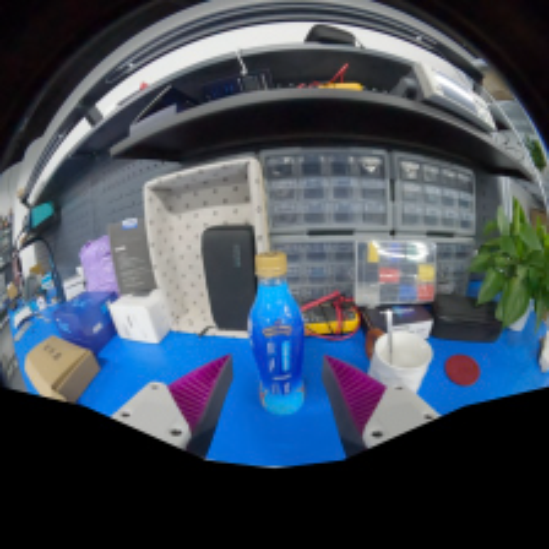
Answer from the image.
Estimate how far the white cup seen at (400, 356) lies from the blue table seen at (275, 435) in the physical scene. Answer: Roughly 19.7 centimetres
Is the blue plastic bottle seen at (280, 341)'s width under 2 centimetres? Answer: Nope
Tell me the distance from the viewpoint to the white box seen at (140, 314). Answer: Roughly 41.4 centimetres
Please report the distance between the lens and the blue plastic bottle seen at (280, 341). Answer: Roughly 20.7 centimetres
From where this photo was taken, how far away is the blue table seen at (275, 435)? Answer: Roughly 22.7 centimetres
